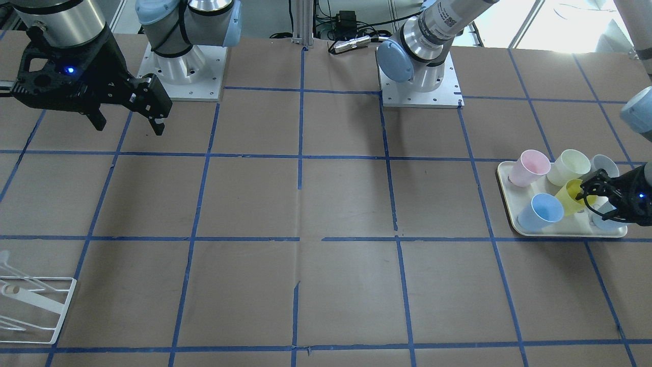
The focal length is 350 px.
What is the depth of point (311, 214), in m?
0.888
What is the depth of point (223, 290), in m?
0.787
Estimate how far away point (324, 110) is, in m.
1.057
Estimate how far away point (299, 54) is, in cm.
116.3
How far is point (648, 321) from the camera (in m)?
0.796
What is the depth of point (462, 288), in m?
0.815
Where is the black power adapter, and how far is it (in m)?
(347, 17), 2.284 m
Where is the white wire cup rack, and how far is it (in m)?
(13, 291), 0.599 m
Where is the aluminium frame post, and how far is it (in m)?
(303, 34), 1.160 m
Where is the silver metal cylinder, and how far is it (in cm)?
(342, 47), 116.8 cm
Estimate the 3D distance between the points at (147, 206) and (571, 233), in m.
1.054
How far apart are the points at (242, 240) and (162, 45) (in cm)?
57.7
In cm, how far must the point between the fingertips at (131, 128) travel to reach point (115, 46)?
15.0
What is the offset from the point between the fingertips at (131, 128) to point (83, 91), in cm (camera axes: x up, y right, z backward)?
1.3, 3.9, 16.6
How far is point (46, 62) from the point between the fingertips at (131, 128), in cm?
17.4
